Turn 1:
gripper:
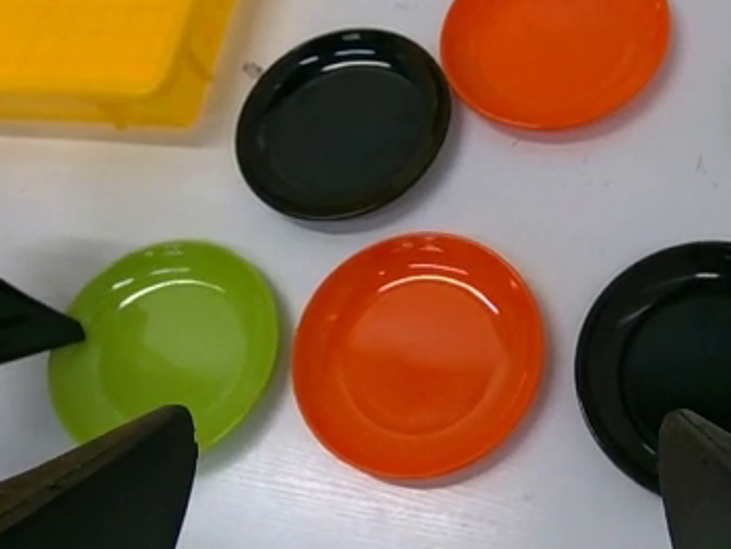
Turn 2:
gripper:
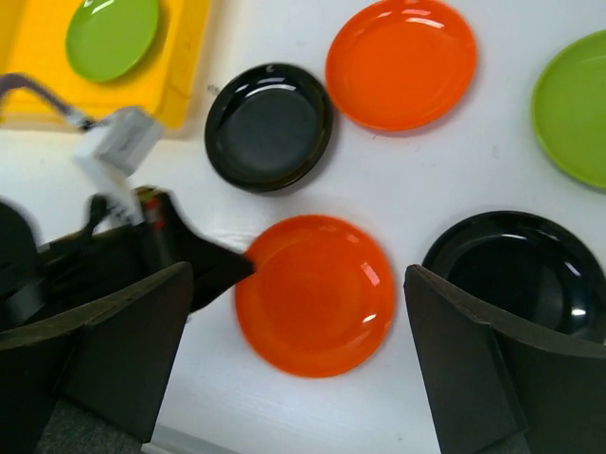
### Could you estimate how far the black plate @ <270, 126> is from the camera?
Roughly 41.4 cm.

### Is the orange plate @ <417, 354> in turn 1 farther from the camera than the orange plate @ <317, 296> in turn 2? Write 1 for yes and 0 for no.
1

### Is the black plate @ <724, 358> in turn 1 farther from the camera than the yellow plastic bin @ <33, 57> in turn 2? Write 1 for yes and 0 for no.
0

